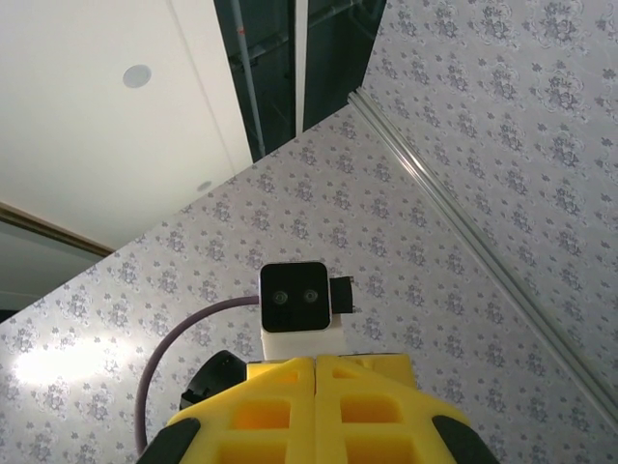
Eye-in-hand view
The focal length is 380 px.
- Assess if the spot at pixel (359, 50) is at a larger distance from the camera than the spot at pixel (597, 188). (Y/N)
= Y
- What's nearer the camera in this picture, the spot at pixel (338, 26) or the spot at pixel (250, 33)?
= spot at pixel (250, 33)
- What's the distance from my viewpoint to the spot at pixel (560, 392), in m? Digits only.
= 0.77
